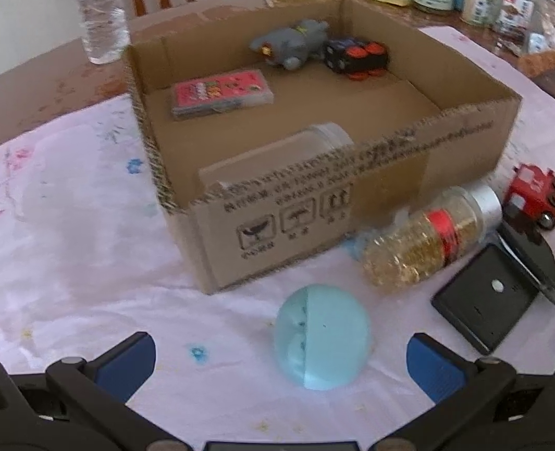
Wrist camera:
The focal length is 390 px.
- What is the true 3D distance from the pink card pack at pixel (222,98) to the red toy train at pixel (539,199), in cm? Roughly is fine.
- Roughly 26 cm in a straight line.
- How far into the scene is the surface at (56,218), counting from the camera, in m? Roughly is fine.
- Roughly 0.27 m.
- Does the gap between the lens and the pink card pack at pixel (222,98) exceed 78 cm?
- no
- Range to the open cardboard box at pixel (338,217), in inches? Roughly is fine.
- 9 in.
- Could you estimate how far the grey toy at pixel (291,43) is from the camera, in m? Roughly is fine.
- 0.34 m from the camera.
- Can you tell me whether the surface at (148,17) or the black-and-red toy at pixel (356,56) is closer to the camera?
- The black-and-red toy at pixel (356,56) is closer to the camera.
